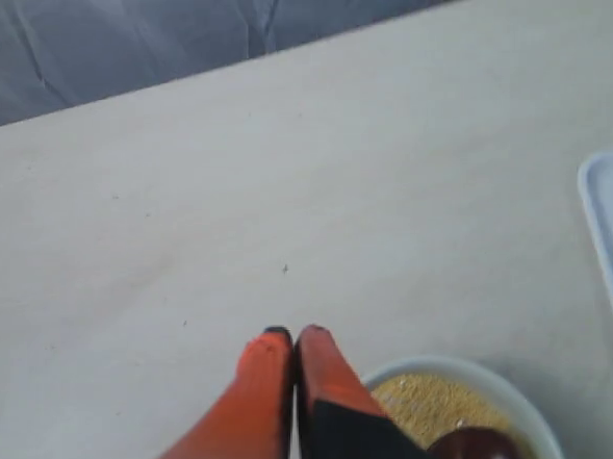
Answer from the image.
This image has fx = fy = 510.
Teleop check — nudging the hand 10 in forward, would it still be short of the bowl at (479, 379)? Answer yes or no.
No
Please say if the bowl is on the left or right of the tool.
Right
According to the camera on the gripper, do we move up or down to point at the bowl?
Down
